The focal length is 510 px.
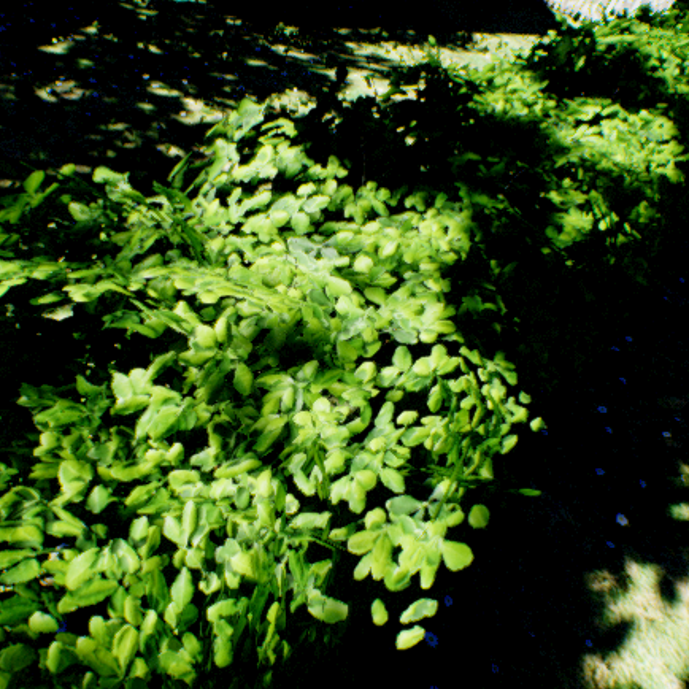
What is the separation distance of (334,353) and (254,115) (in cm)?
80

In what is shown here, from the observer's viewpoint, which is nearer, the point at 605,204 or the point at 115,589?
the point at 115,589

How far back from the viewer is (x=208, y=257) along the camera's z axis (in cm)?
137

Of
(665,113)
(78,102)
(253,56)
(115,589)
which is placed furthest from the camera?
(253,56)

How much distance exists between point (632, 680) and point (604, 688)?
232 millimetres

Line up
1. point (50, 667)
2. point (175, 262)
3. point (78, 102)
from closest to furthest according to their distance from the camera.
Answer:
1. point (50, 667)
2. point (175, 262)
3. point (78, 102)

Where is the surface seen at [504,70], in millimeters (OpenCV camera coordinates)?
(852, -1477, 2912)

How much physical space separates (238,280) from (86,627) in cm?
240

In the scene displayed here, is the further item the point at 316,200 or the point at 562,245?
the point at 562,245

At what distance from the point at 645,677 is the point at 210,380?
375 centimetres

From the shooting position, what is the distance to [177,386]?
1.40 meters

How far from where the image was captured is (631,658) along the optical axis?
11.1 feet

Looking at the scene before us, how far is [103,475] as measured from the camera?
1248mm

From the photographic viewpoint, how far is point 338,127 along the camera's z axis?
2067 millimetres

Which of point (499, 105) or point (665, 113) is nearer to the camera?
point (499, 105)

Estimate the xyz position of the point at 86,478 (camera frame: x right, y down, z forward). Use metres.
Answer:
(-0.59, 0.30, 1.10)

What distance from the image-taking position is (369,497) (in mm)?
1422

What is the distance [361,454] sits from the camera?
1269 mm

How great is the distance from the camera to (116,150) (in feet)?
18.7

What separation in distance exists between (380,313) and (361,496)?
600 mm

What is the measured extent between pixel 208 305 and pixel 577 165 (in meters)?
2.78

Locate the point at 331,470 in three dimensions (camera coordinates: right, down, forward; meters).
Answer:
(-0.04, 0.30, 1.21)

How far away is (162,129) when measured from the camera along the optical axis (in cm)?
615
